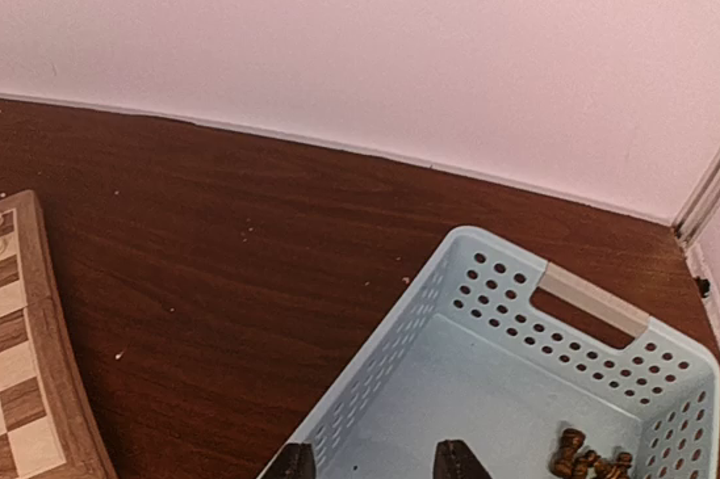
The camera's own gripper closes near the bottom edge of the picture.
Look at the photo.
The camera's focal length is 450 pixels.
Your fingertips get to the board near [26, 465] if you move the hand 19.5 centimeters to the left, 10.8 centimeters down and 4.2 centimeters forward.
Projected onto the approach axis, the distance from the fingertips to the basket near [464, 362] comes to 17.3 centimeters.
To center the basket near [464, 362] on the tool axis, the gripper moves 6.6 centimeters to the right and 12.3 centimeters down.
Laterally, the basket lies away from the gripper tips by 6.6 centimeters to the right.
